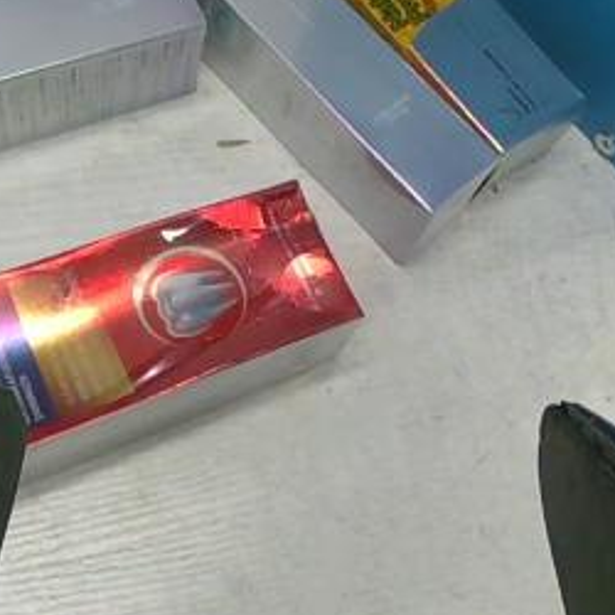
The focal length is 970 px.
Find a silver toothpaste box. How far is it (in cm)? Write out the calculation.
Position in the image: (301, 57)
Opposite edges: (242, 100), (341, 1)
Span in the image = sqrt((341 - 242)^2 + (100 - 1)^2) = 140 px
Real span: about 5.3 cm
Depth = focal length * real span / span in the image = 970 * 5.3 / 140 = 36.7 cm
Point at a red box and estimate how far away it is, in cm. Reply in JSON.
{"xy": [121, 335], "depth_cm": 29.2}
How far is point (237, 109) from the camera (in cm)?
37.6
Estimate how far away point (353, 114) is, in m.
0.334
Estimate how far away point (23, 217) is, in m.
0.342
